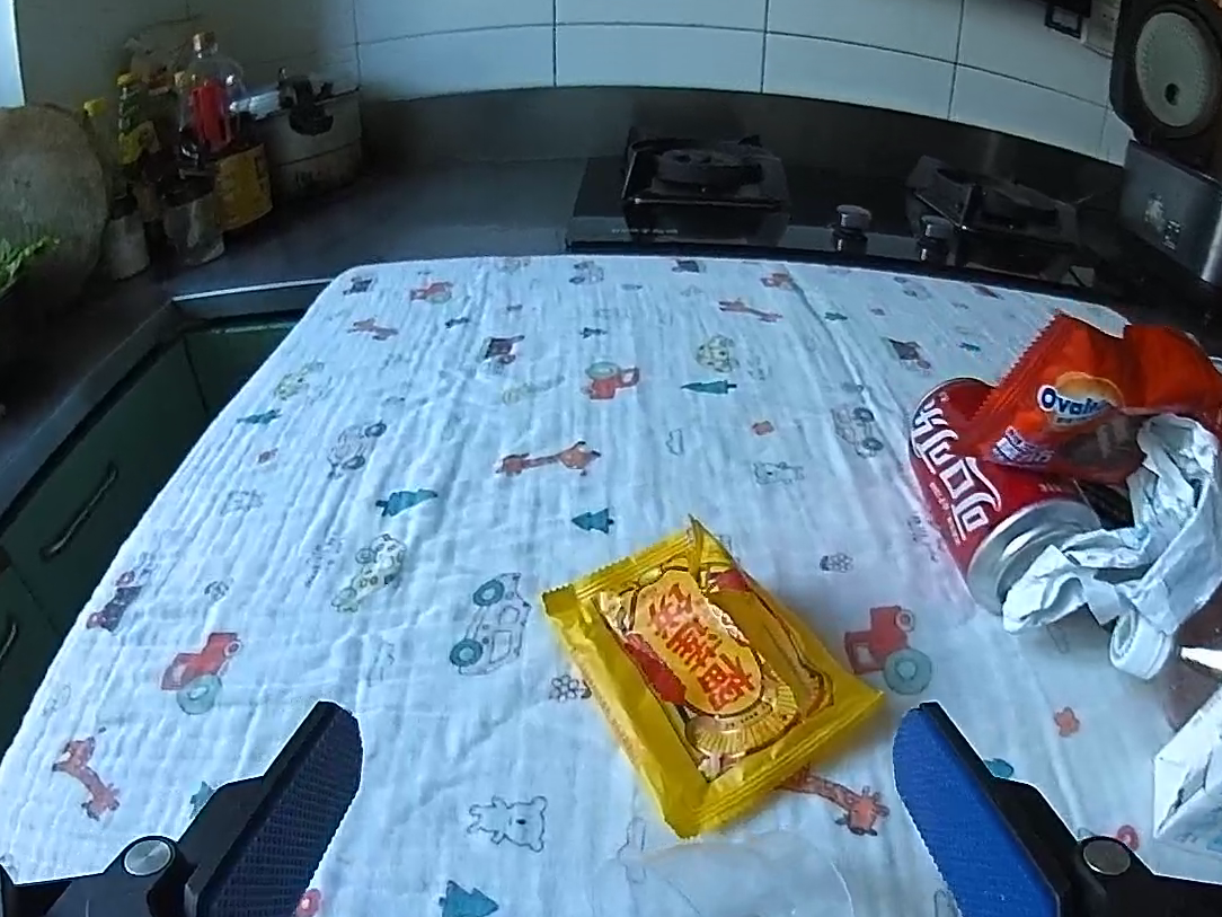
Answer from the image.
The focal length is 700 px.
- In terms of distance to the camera, which is greater: the cartoon-print cloth or the yellow snack wrapper?
= cartoon-print cloth
- I'm wondering whether the yellow snack wrapper is less wide than 120 mm. True or false?
= True.
